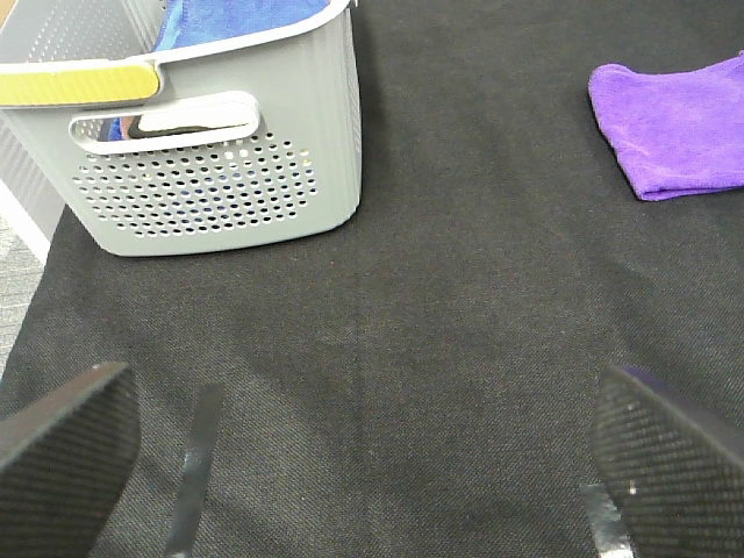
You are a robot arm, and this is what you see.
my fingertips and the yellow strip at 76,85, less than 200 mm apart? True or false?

false

